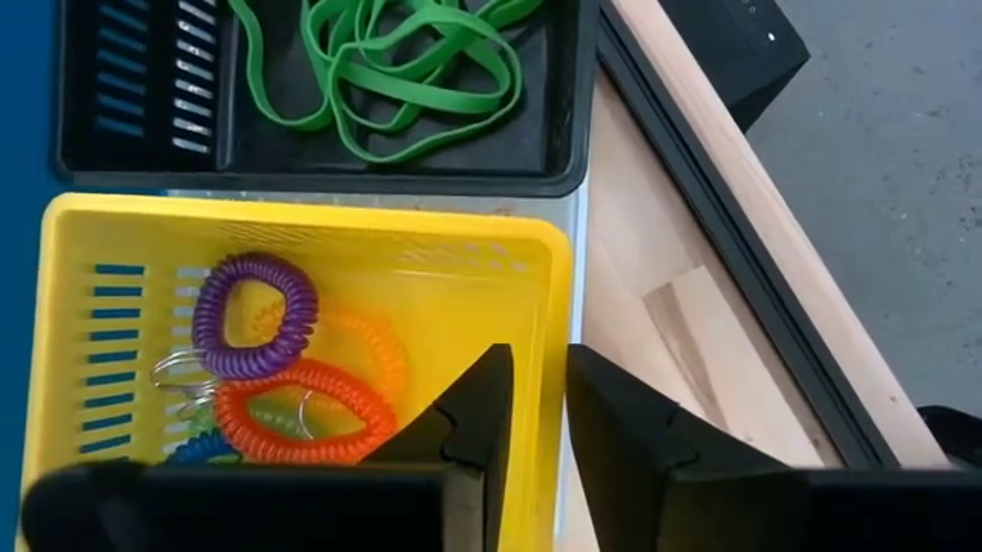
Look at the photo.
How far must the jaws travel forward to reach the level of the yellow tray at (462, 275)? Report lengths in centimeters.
5.6 cm

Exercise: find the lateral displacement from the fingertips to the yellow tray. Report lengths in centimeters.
2.0 cm to the left

